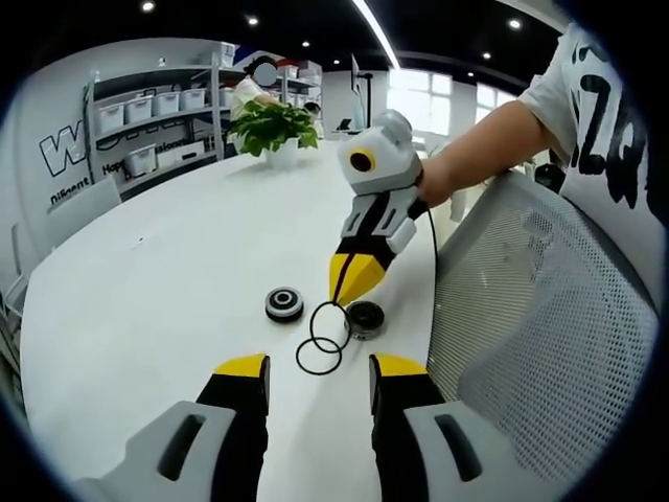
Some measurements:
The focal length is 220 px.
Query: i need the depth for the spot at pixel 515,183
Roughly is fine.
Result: 0.21m
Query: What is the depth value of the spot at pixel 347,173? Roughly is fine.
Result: 0.22m
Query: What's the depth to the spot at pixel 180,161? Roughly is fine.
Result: 1.75m
